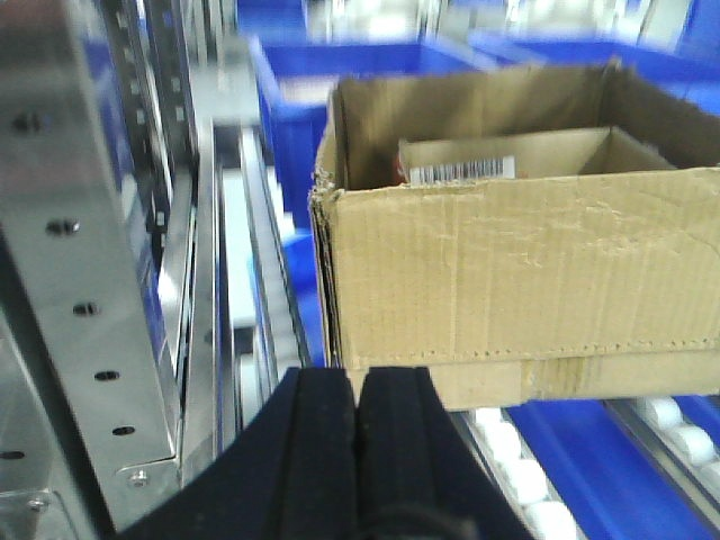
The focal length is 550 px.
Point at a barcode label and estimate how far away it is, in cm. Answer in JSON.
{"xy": [496, 168], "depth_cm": 50.9}
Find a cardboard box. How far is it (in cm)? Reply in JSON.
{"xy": [554, 286], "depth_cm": 34.9}
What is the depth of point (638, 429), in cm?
44.4
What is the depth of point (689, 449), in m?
0.407
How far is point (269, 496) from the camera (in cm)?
6.8
